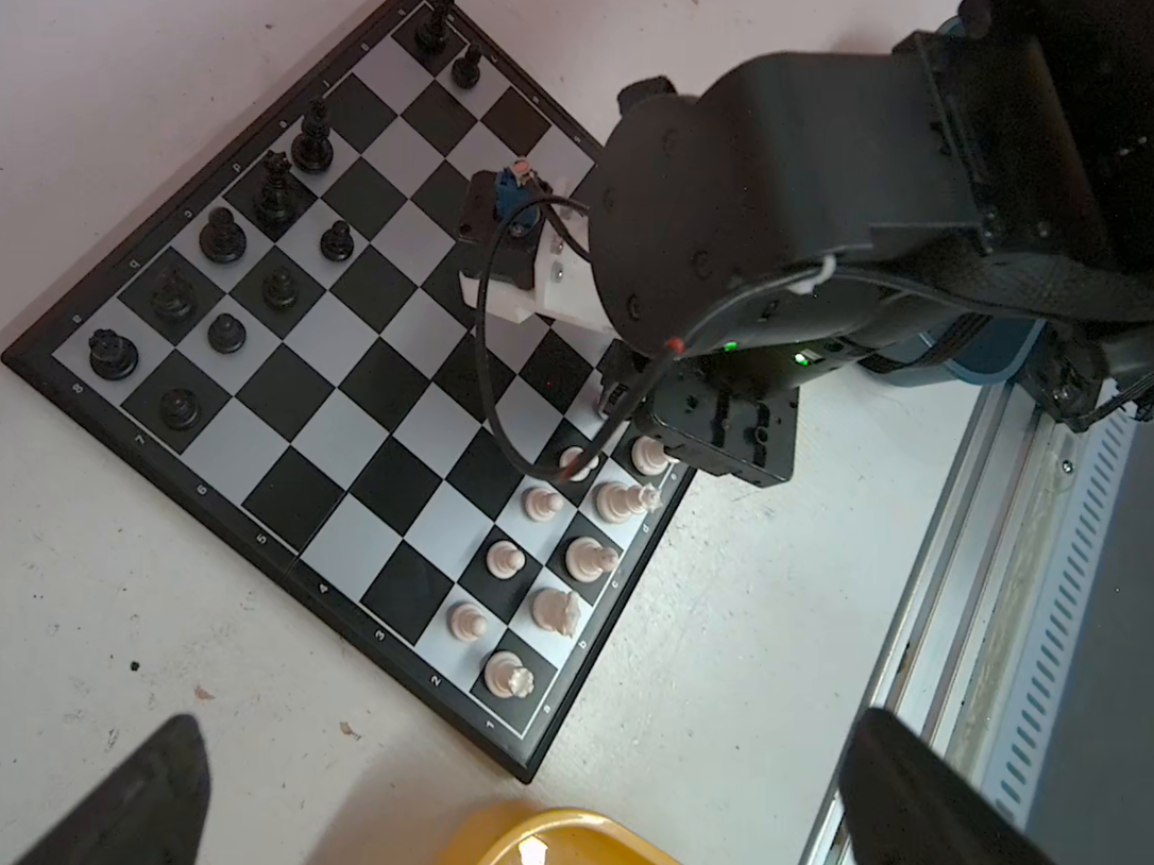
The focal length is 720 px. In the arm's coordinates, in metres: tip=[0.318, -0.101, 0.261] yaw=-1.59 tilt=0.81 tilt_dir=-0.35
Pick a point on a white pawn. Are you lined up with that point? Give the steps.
White pawn: pixel (618, 501)
Where the gripper would land if lowered vertically: (333, 639)
Error right in the picture ≈ 0.131 m
Error up in the picture ≈ 0.059 m
Picture right, in the arm's axes = (cos(yaw), sin(yaw)) = (cos(-1.59), sin(-1.59)) = (-0.019, -1.000)
Picture up, in the arm's axes = (-sin(yaw), cos(yaw)) = (1.000, -0.019)
Move = error right * picture right + error up * picture up = 0.131 * (-0.019, -1.000) + 0.059 * (1.000, -0.019) = (0.057, -0.132) m
Target = tip + move = (0.318, -0.101) + (0.057, -0.132) = (0.375, -0.233) m
Distance to move = sqrt(0.057^2 + (-0.132)^2) = 0.144 m
Lined up (within 0.02 m)? 0.144 >= 0.02, so no
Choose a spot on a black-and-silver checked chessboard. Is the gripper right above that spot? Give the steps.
Black-and-silver checked chessboard: pixel (342, 469)
Where the gripper would land if lowered vertically: (333, 639)
Error right in the picture ≈ -0.002 m
Error up in the picture ≈ 0.069 m
Picture right, in the arm's axes = (cos(yaw), sin(yaw)) = (cos(-1.59), sin(-1.59)) = (-0.019, -1.000)
Picture up, in the arm's axes = (-sin(yaw), cos(yaw)) = (1.000, -0.019)
Move = error right * picture right + error up * picture up = -0.002 * (-0.019, -1.000) + 0.069 * (1.000, -0.019) = (0.069, 0.001) m
Target = tip + move = (0.318, -0.101) + (0.069, 0.001) = (0.387, -0.100) m
Distance to move = sqrt(0.069^2 + 0.001^2) = 0.069 m
Lined up (within 0.02 m)? 0.069 >= 0.02, so no
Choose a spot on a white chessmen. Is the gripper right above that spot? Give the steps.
White chessmen: pixel (506, 673)
Where the gripper would land if lowered vertically: (333, 639)
Error right in the picture ≈ 0.072 m
Error up in the picture ≈ -0.014 m
Picture right, in the arm's axes = (cos(yaw), sin(yaw)) = (cos(-1.59), sin(-1.59)) = (-0.019, -1.000)
Picture up, in the arm's axes = (-sin(yaw), cos(yaw)) = (1.000, -0.019)
Move = error right * picture right + error up * picture up = 0.072 * (-0.019, -1.000) + (-0.014) * (1.000, -0.019) = (-0.015, -0.072) m
Target = tip + move = (0.318, -0.101) + (-0.015, -0.072) = (0.303, -0.173) m
Distance to move = sqrt((-0.015)^2 + (-0.072)^2) = 0.074 m
Lined up (within 0.02 m)? 0.074 >= 0.02, so no
